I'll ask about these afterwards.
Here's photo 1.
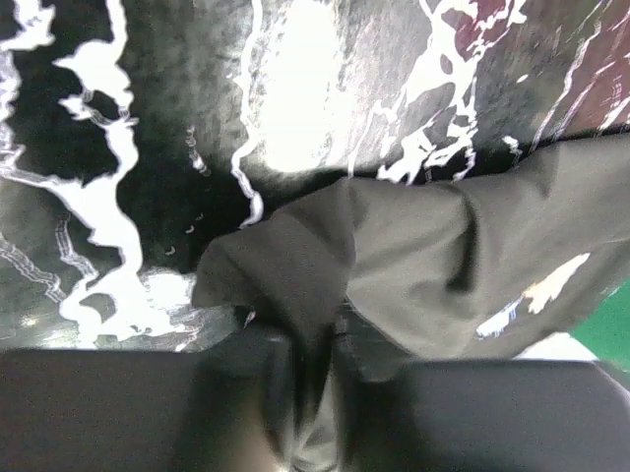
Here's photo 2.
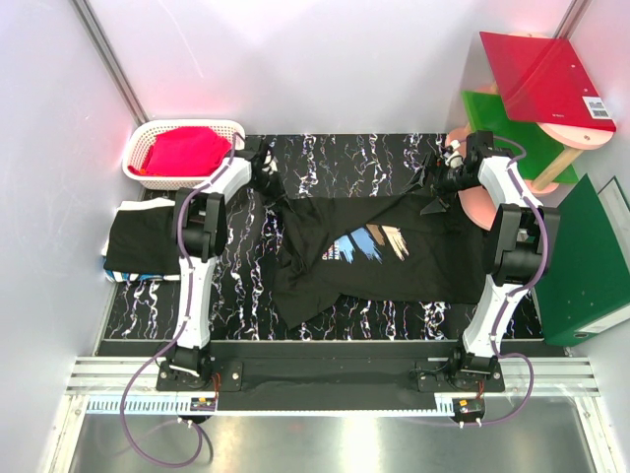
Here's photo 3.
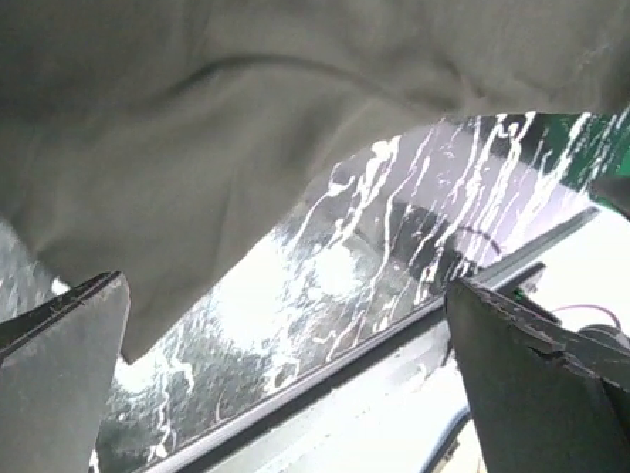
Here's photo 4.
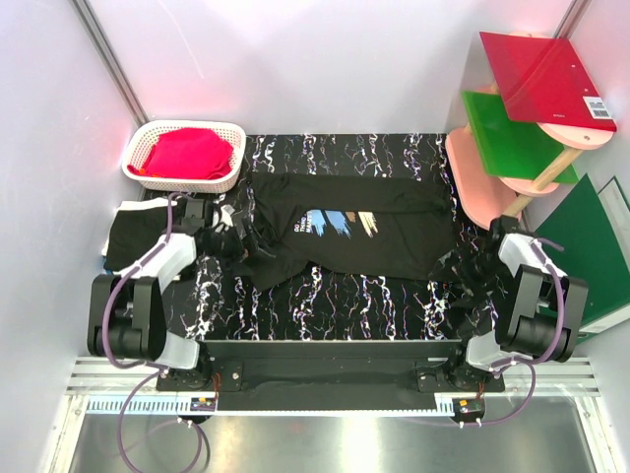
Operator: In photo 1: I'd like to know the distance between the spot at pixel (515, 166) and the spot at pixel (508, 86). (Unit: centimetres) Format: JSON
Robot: {"result_cm": 5.0}
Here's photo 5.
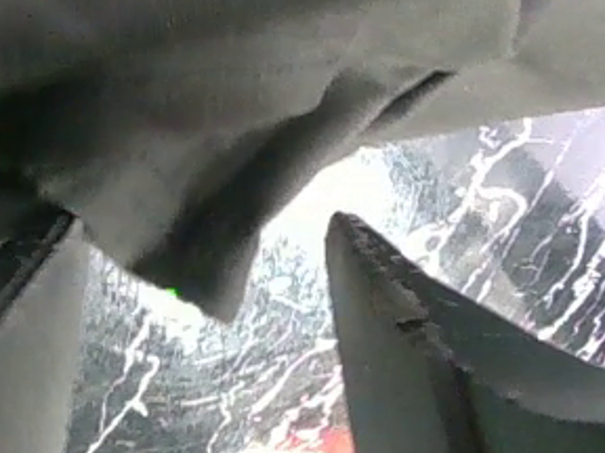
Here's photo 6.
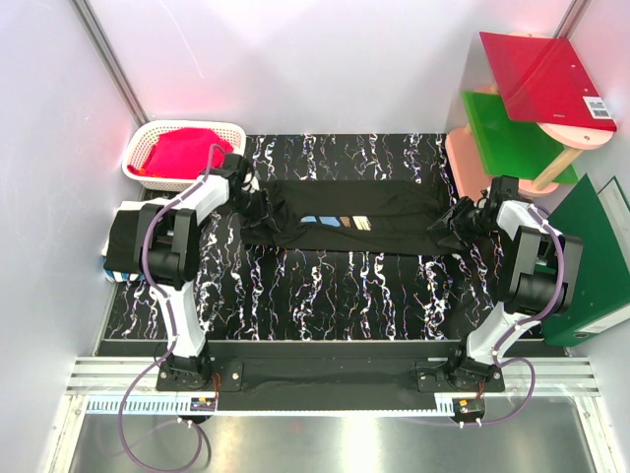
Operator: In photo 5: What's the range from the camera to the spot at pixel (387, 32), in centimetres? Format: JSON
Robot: {"result_cm": 16.3}
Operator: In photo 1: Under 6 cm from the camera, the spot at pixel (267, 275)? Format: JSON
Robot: {"result": false}
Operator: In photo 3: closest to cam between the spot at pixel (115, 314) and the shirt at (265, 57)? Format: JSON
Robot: {"result": "spot at pixel (115, 314)"}
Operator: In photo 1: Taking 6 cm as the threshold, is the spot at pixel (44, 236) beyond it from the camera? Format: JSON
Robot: {"result": true}
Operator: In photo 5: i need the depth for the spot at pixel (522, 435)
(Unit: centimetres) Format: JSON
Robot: {"result_cm": 6.1}
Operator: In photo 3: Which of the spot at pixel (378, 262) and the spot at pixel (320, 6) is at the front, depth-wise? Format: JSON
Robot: {"result": "spot at pixel (320, 6)"}
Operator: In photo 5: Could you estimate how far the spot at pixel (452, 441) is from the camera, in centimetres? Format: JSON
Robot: {"result_cm": 7.4}
